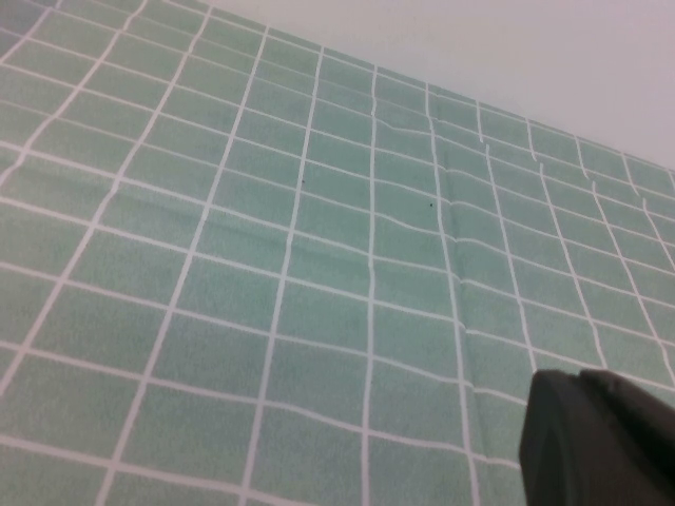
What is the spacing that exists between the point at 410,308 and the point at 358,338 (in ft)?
0.166

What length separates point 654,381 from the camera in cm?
42.0

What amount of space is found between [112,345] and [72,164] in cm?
13.9

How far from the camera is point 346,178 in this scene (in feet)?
1.599

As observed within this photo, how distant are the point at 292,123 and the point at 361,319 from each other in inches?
8.53

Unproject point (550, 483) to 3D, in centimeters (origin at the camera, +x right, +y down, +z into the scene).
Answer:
(3.4, 3.4, 10.0)

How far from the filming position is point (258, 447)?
291mm

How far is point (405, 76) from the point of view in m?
0.681

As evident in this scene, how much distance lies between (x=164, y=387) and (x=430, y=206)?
0.271 meters

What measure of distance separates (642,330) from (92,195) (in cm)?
38.2

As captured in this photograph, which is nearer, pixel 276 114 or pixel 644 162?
pixel 276 114

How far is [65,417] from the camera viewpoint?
10.73 inches

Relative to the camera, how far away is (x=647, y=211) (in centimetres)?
62.5

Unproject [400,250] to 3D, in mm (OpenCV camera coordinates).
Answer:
(48, -8, 439)

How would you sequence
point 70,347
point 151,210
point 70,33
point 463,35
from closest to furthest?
point 70,347 < point 151,210 < point 70,33 < point 463,35

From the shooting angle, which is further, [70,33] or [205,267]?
[70,33]

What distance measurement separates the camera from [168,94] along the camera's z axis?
19.27 inches

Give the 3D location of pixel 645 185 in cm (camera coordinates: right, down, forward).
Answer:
(32.8, -8.0, 67.1)

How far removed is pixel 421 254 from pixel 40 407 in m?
0.260

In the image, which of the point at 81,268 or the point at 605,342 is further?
the point at 605,342

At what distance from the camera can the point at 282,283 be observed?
0.376 meters

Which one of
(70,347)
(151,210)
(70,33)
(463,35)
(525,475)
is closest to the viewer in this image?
(525,475)

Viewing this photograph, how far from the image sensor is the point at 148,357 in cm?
30.7
